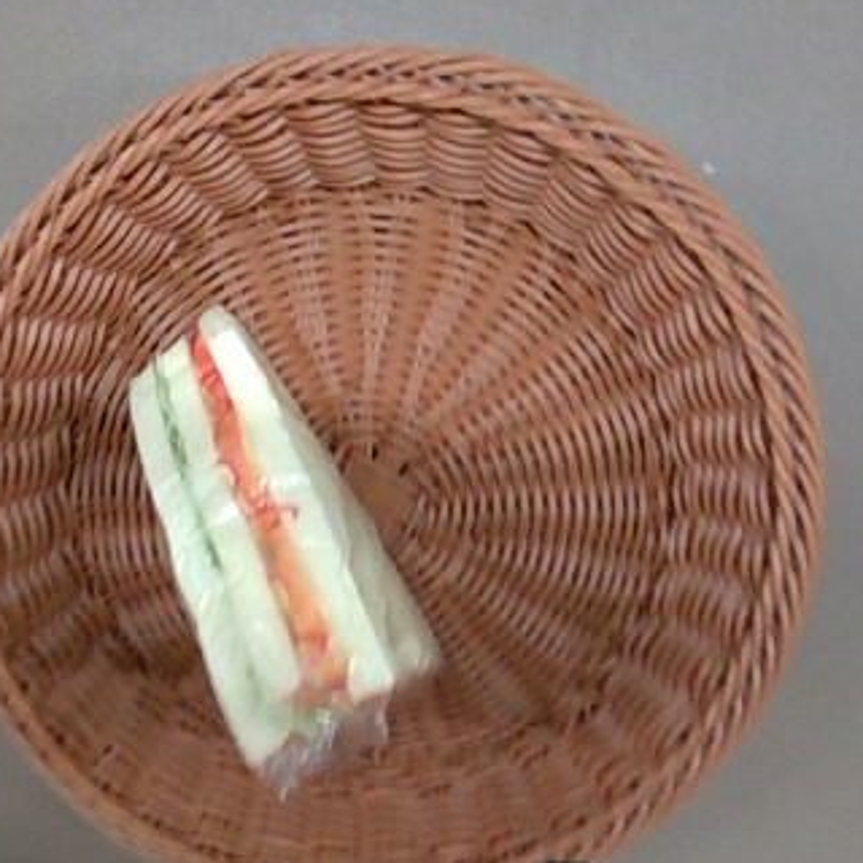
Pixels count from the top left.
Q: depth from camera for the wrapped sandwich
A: about 28.9 centimetres
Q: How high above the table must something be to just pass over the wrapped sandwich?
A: about 12.9 centimetres
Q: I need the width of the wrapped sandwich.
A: about 5.8 centimetres
